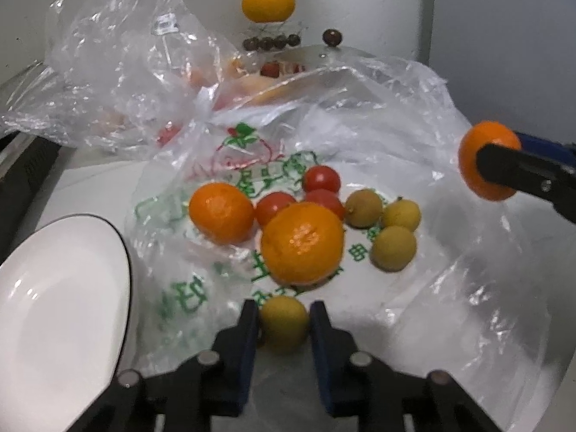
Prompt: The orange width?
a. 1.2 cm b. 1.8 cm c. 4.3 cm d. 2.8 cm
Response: c.

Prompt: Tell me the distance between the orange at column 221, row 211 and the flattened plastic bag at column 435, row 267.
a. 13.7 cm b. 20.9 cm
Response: a.

